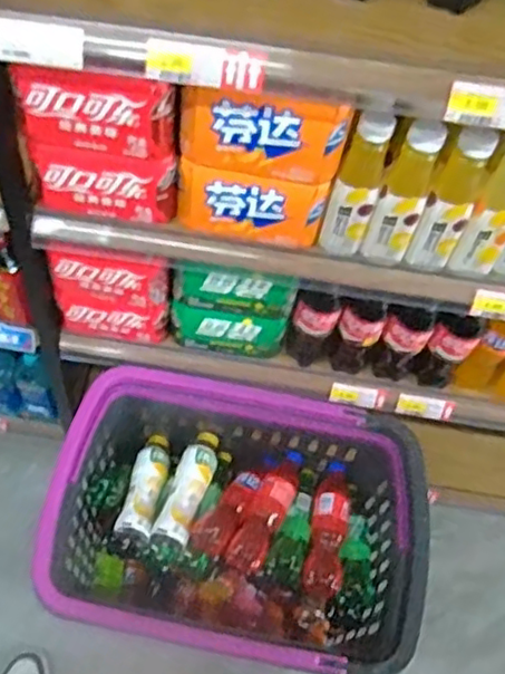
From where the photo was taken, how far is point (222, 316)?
111.7 cm

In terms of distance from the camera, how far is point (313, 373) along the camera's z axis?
3.994ft

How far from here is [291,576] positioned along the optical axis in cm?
117.9

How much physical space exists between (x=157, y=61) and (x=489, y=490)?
4.105 ft

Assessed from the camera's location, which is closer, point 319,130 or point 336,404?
point 319,130

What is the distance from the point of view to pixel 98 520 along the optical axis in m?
1.31

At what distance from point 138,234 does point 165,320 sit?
0.756 ft

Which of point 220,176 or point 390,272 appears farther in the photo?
point 390,272

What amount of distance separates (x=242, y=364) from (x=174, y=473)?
0.24m

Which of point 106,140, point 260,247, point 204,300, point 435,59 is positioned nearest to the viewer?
point 435,59

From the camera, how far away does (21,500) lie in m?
1.49

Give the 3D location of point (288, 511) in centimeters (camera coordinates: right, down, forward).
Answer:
(6.1, 31.6, 124.6)

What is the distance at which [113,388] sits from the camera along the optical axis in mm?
1178

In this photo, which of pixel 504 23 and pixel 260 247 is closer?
pixel 504 23

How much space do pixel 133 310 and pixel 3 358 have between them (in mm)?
430

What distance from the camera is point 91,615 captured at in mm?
1032

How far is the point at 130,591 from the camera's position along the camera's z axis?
1.29 metres

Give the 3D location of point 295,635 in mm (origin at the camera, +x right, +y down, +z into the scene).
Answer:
(83, 593, 1366)

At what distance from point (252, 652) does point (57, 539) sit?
1.141ft

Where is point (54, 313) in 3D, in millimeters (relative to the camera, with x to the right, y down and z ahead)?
(-336, -39, 1145)

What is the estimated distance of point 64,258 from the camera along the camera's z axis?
1006 mm

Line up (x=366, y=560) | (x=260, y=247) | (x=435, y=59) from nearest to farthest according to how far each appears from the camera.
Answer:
(x=435, y=59)
(x=260, y=247)
(x=366, y=560)

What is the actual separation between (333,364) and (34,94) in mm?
659
